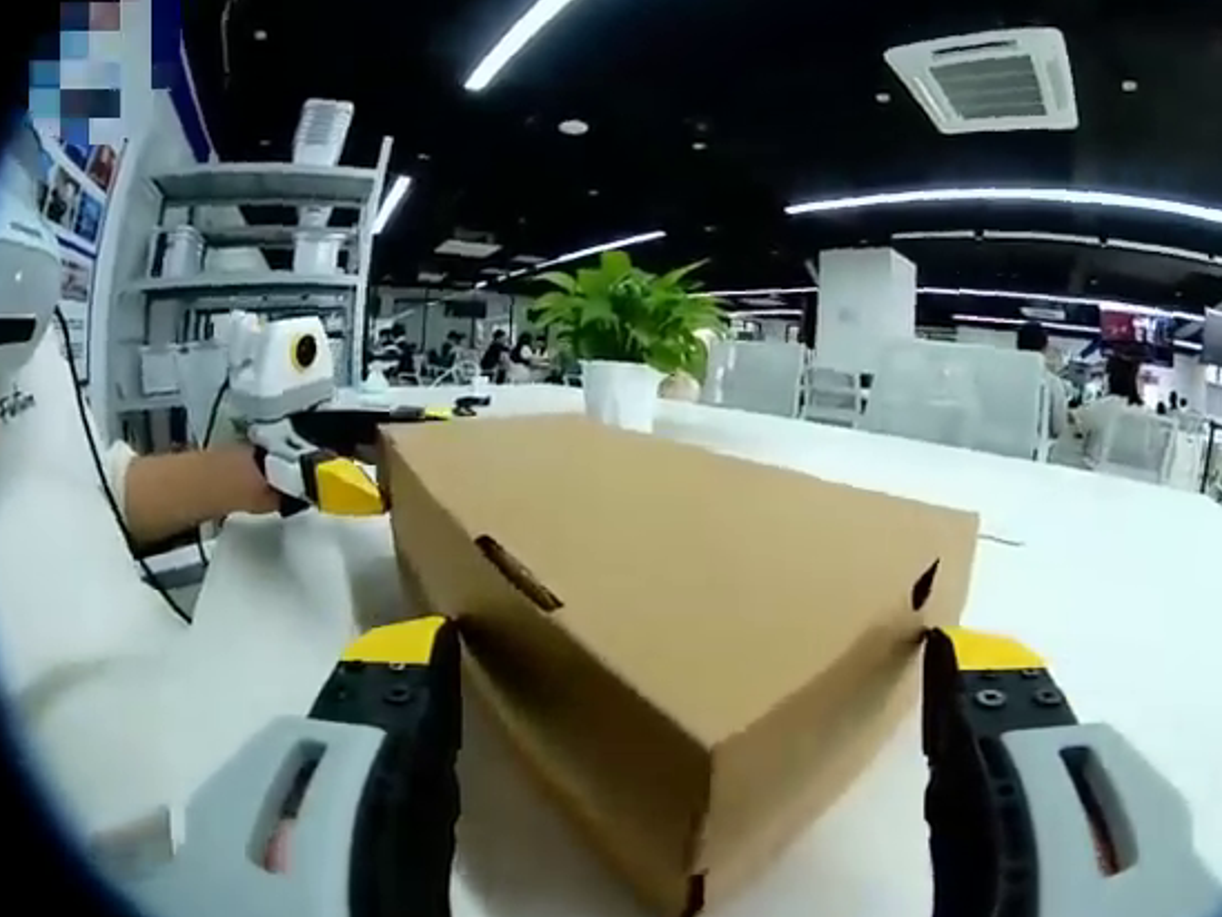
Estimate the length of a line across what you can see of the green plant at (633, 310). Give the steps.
Real size ≈ 36.7 cm
Edges: (539, 298), (724, 322)
Apparent size = √((724 - 539)² + (322 - 298)²) = 187 px
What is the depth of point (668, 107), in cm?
273.4
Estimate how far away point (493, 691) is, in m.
0.11
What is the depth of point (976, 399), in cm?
94.9
